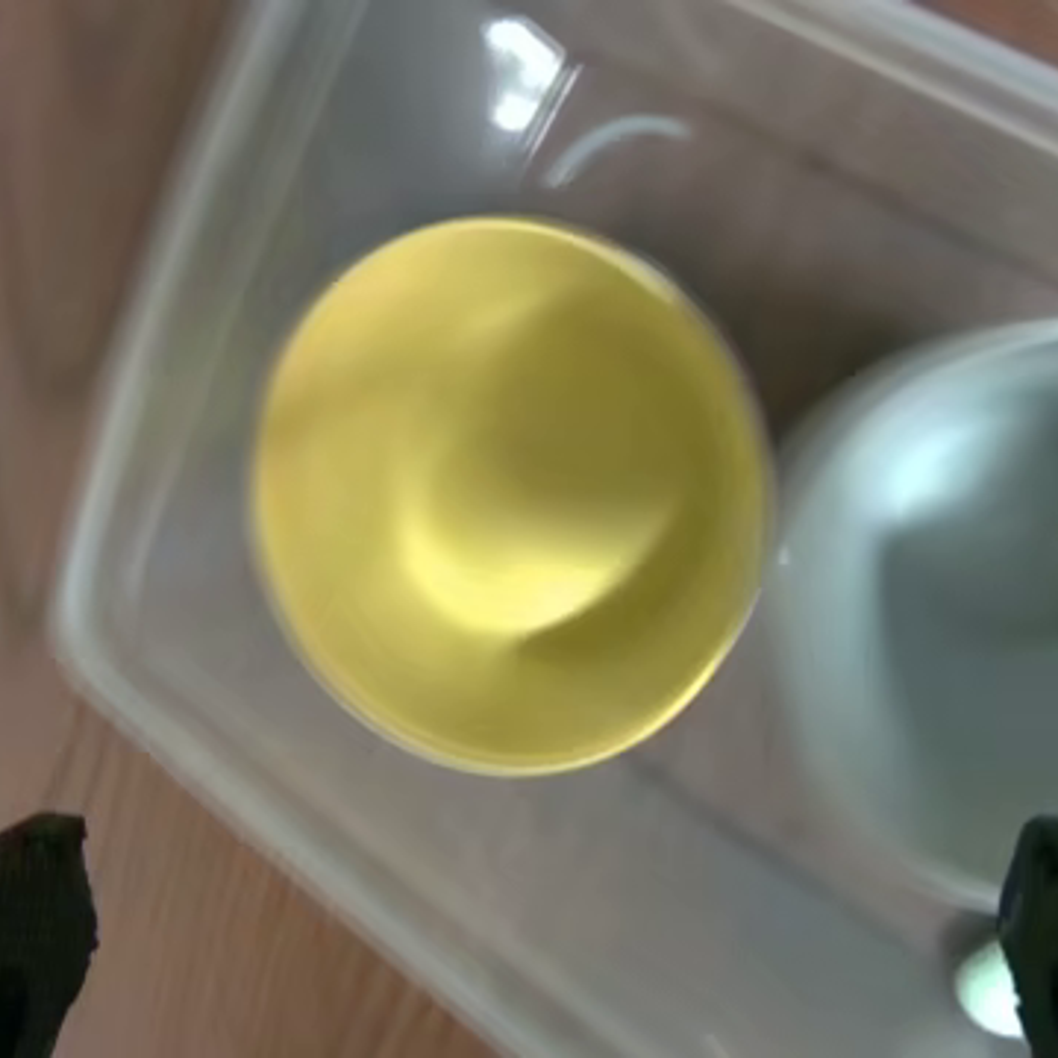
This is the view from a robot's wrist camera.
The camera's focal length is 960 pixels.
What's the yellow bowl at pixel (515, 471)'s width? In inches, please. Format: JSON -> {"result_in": 4.6}
